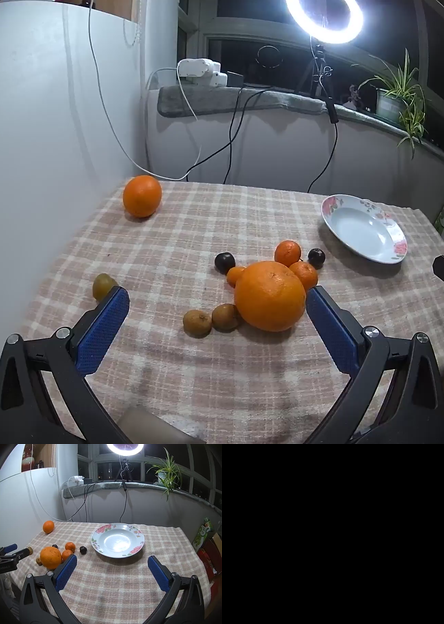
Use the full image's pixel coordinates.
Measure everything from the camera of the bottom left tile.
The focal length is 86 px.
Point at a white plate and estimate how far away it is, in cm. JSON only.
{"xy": [137, 532], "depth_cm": 30.3}
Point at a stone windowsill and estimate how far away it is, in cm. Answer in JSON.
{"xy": [138, 485], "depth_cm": 41.7}
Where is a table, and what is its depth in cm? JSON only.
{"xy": [124, 582], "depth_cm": 17.8}
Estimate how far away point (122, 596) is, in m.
0.15
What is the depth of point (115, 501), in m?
0.51
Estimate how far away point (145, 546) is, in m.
0.28
